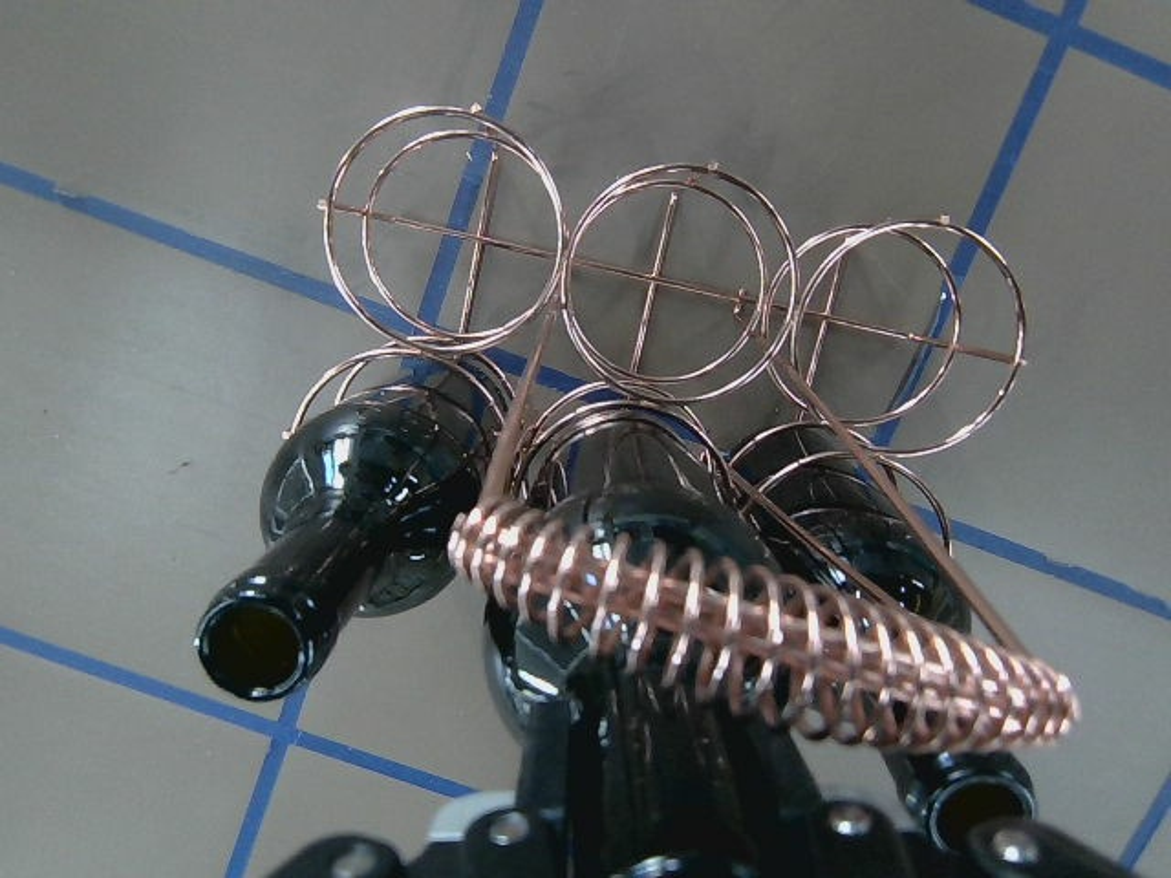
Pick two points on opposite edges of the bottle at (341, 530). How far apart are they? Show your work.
Actual span ≈ 6.5 cm
Edges: (263, 495), (449, 579)
Span in pixels = √((449 - 263)² + (579 - 495)²) = 204 px
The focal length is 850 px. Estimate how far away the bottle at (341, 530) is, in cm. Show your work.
Distance = focal length × actual span / span in pixels = 850 × 6.5 / 204 = 27.1 cm
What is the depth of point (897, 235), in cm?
40.7
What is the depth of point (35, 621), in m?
0.45
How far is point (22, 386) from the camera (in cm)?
42.7
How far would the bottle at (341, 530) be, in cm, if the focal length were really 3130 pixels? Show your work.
Distance = focal length × actual span / span in pixels = 3130 × 6.5 / 204 = 99.7 cm
